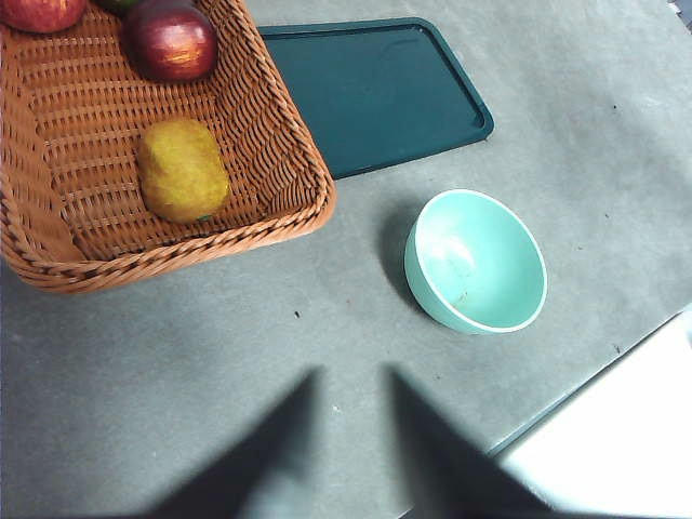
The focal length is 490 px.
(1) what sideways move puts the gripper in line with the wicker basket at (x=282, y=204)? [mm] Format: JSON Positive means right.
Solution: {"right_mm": -53}
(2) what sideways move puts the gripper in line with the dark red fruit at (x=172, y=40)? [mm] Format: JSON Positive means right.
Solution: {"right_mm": -126}
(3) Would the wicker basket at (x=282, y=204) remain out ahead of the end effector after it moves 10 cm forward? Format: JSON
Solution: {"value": true}
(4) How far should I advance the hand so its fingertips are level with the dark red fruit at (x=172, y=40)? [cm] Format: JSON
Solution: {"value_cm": 26.6}
